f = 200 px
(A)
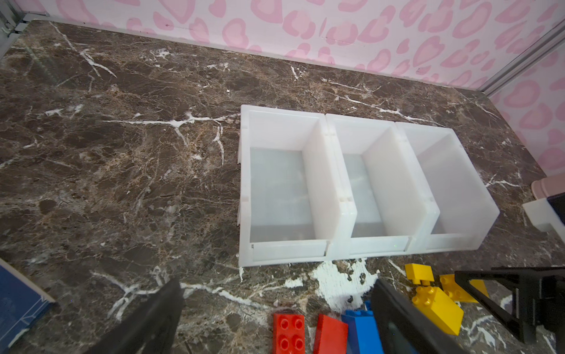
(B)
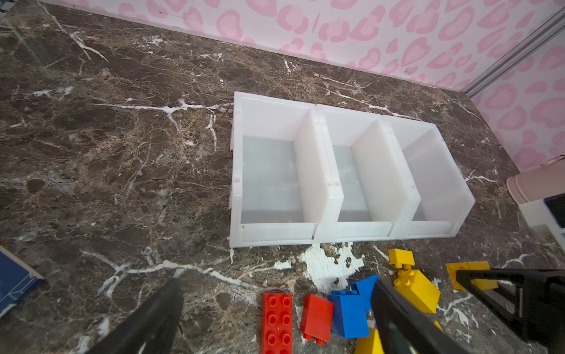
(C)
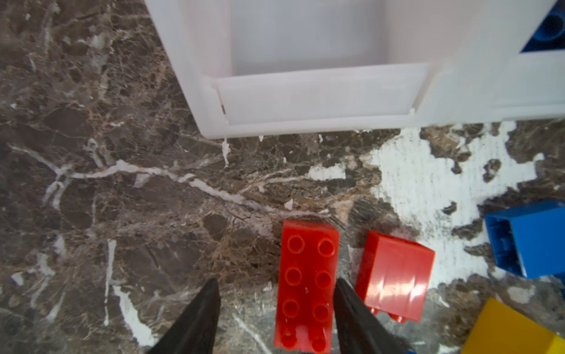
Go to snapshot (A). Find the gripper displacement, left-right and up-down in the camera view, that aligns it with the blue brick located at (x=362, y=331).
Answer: Right by 0.099 m and down by 0.156 m
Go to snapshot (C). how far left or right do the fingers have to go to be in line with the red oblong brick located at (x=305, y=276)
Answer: Right by 0.017 m
